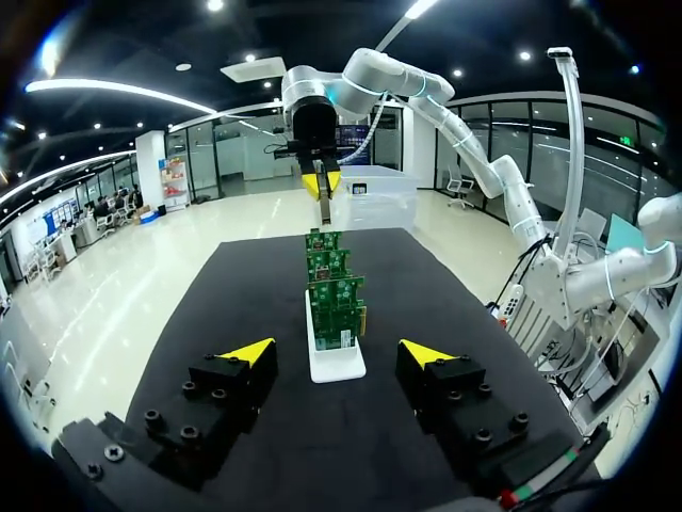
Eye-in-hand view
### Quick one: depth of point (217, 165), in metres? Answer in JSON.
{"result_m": 4.755}

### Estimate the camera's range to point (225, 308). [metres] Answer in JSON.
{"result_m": 0.429}

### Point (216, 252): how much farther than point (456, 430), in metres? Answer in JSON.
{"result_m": 0.638}

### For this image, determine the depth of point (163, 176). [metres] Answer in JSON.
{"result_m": 4.182}

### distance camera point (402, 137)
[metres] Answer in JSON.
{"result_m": 4.922}

